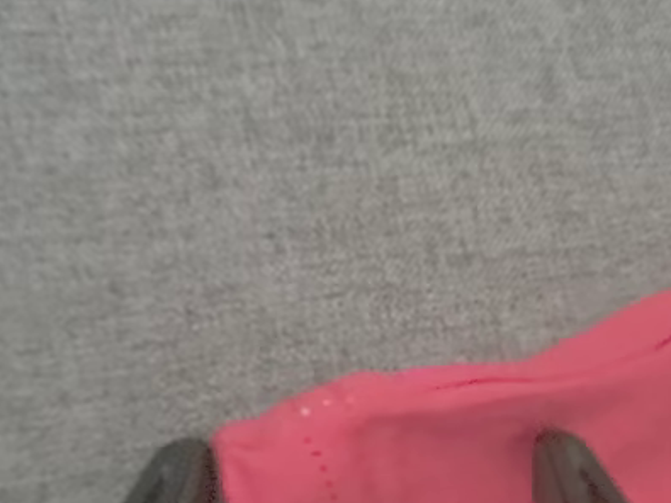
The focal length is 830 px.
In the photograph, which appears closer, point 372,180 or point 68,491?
point 68,491

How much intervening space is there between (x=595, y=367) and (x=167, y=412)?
0.057 m

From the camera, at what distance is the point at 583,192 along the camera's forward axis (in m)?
0.123

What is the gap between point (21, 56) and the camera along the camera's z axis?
0.341ft

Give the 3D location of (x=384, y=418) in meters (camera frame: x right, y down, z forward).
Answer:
(0.006, 0.020, 0.099)

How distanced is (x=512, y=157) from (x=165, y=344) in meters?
0.056

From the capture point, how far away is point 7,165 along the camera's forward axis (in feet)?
0.326

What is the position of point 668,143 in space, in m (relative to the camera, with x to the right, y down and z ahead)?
(0.051, -0.017, 0.130)

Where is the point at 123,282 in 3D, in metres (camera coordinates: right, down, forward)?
(-0.025, 0.004, 0.099)

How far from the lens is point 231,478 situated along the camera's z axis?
0.306 ft

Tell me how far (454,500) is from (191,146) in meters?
0.055

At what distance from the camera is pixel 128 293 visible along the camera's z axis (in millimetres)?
99

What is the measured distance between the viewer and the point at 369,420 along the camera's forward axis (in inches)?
3.89

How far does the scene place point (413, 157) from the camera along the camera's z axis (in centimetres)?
11.6

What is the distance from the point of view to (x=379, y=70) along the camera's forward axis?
0.118 meters

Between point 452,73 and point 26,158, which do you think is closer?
point 26,158

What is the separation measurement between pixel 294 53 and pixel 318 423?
4.9cm

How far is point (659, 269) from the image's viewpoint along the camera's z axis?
0.123m

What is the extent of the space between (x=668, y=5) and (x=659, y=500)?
0.260 feet
